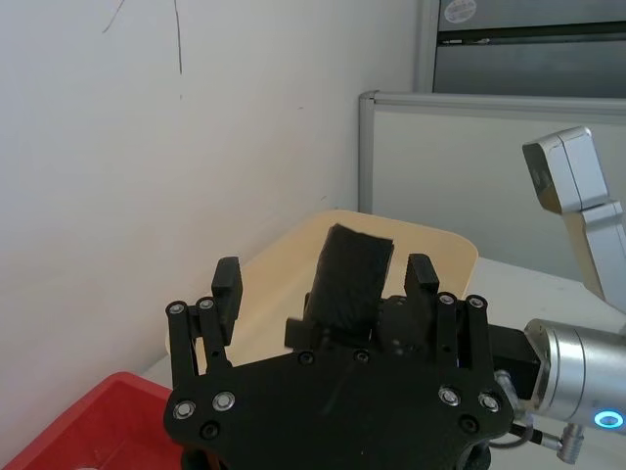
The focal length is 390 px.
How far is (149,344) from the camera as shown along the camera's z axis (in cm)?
46.3

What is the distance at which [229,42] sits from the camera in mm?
443

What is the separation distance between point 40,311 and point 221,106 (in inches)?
11.31

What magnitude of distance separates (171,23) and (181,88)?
0.06m

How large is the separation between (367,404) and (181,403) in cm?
5.5

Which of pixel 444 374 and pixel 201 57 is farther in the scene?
pixel 201 57

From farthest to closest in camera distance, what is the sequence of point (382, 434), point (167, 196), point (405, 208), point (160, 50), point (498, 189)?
point (405, 208)
point (498, 189)
point (167, 196)
point (160, 50)
point (382, 434)

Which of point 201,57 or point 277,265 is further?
point 277,265

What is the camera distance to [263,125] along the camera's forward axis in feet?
1.75

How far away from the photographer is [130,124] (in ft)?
1.23

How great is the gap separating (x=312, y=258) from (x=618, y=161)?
1.613ft

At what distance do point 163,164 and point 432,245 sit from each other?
38.9 centimetres

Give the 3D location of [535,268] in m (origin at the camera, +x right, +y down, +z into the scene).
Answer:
(0.409, 0.059, 0.699)

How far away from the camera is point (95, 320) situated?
39.3 cm

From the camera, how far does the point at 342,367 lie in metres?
0.12

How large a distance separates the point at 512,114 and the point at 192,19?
50.1 centimetres

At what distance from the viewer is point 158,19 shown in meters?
0.37

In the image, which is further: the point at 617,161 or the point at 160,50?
the point at 617,161

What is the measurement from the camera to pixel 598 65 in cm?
77.5

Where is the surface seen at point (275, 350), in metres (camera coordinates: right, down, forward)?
(-0.048, 0.149, 0.507)

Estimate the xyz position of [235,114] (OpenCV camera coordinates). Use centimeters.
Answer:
(-9.6, -15.4, 48.2)

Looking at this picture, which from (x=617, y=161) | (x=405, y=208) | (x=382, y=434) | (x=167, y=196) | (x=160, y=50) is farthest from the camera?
(x=405, y=208)

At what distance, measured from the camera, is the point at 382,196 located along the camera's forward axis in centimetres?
79.5
